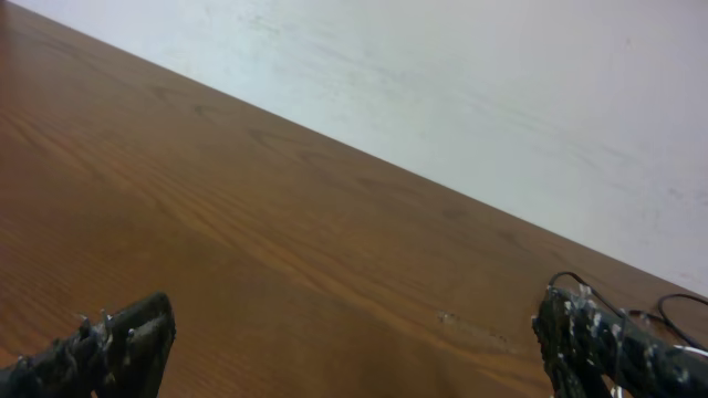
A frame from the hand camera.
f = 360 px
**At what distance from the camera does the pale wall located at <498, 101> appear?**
about 54 centimeters

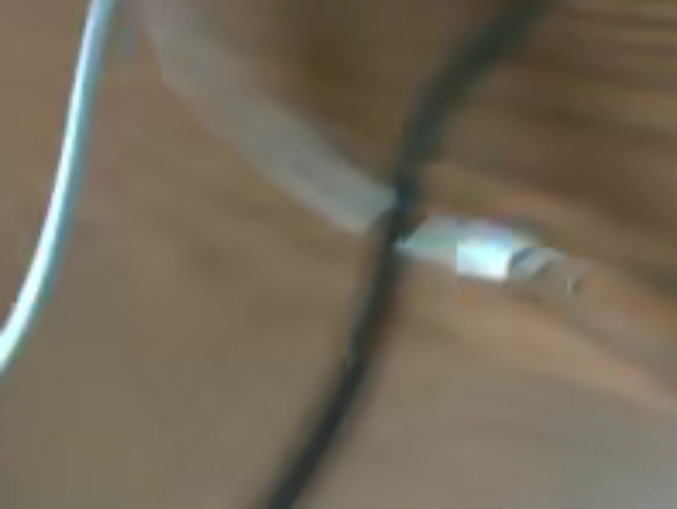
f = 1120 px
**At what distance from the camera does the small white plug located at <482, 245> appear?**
about 29 centimeters

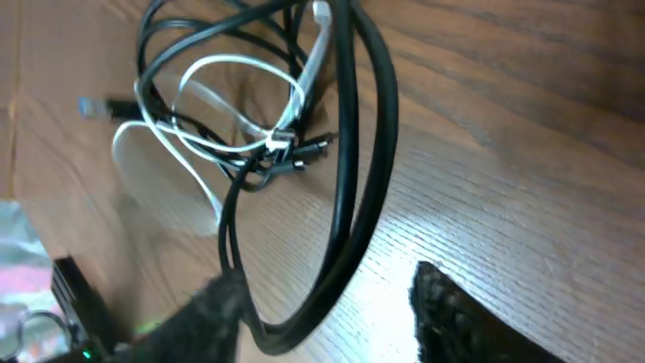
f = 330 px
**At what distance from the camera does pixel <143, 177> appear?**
about 37 centimeters

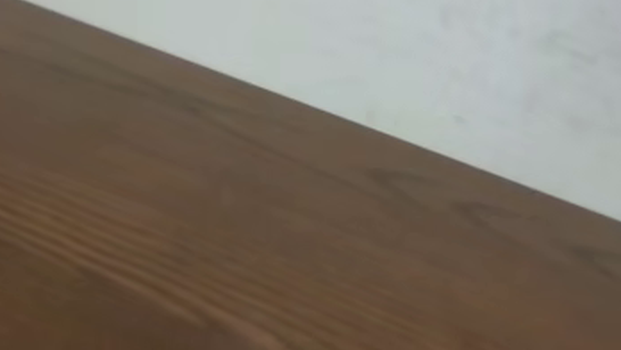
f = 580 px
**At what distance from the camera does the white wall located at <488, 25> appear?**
about 56 centimeters

